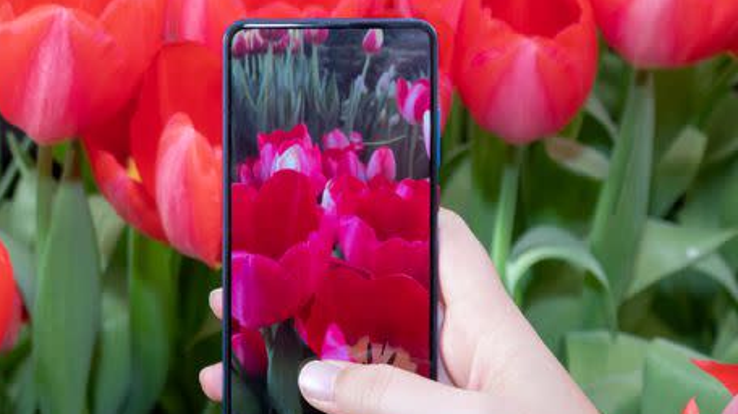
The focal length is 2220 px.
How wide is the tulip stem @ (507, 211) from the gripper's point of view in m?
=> 0.007
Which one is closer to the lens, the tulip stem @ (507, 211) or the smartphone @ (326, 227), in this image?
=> smartphone
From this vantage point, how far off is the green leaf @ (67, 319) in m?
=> 0.853
